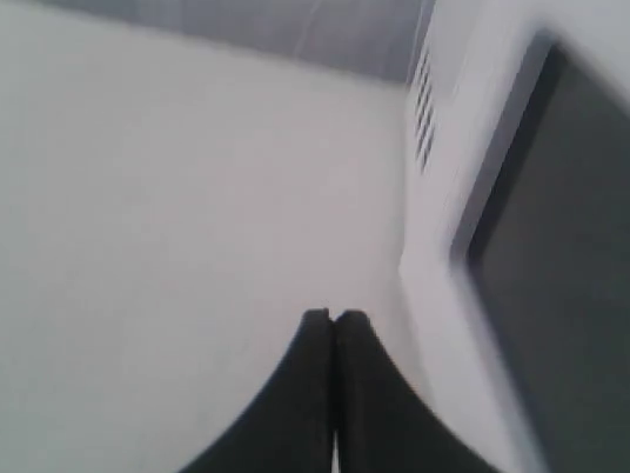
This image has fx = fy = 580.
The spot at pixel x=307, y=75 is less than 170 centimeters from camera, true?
Yes.
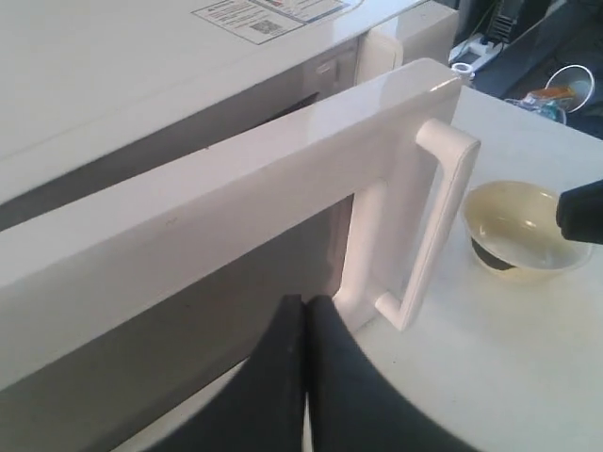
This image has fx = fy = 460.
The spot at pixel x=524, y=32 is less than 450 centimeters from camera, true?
Yes.
